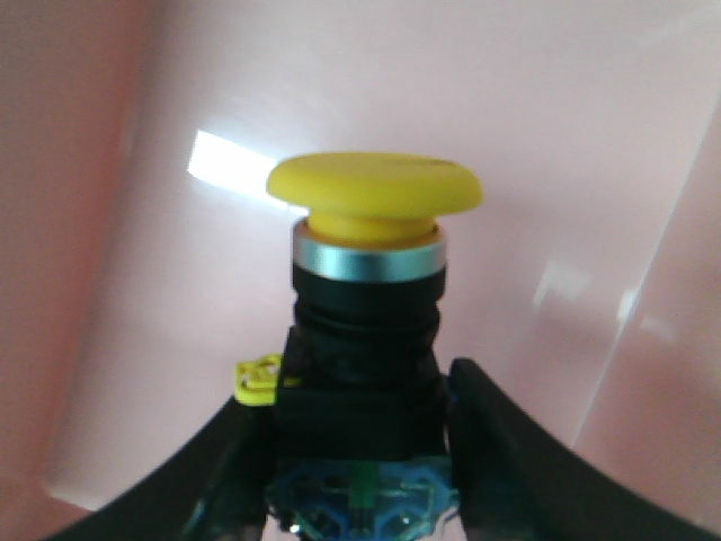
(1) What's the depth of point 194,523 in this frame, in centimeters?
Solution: Point 194,523 sits about 6.4 centimeters away.
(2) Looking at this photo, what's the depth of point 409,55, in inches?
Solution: I'd estimate 7.0 inches.
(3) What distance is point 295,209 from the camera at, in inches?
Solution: Estimated at 7.5 inches.
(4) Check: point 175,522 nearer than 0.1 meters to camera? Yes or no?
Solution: yes
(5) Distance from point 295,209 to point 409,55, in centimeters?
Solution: Close to 6.2 centimeters.
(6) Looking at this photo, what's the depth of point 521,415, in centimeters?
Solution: Point 521,415 sits about 9.0 centimeters away.
